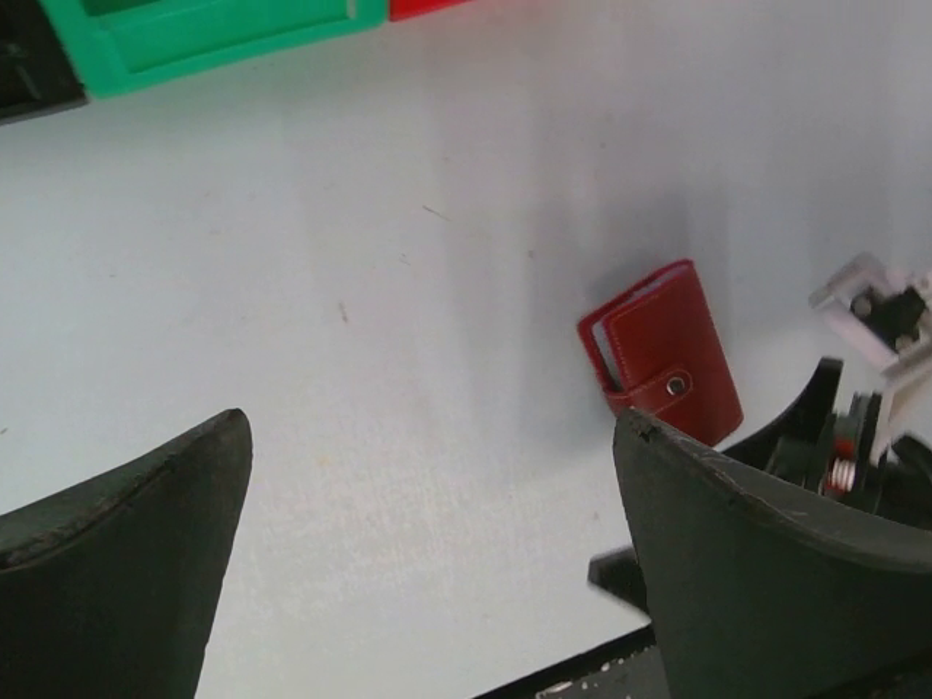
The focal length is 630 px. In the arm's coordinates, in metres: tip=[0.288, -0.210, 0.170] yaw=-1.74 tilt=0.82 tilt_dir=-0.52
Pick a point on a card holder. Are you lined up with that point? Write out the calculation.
Card holder: at (650, 338)
Where the gripper would land if lowered vertically: (317, 348)
Error right in the image ≈ 0.173 m
Error up in the image ≈ 0.000 m
Image right, in the arm's axes = (cos(yaw), sin(yaw)) = (cos(-1.74), sin(-1.74)) = (-0.168, -0.986)
Image up, in the arm's axes = (-sin(yaw), cos(yaw)) = (0.986, -0.168)
Move = error right * image right + error up * image up = 0.173 * (-0.168, -0.986) + 0.000 * (0.986, -0.168) = (-0.029, -0.171) m
New position = tip + move = (0.288, -0.210) + (-0.029, -0.171) = (0.259, -0.381) m
Distance to move = sqrt((-0.029)^2 + (-0.171)^2) = 0.173 m
Lined up (within 0.02 m)? 0.173 >= 0.02, so no
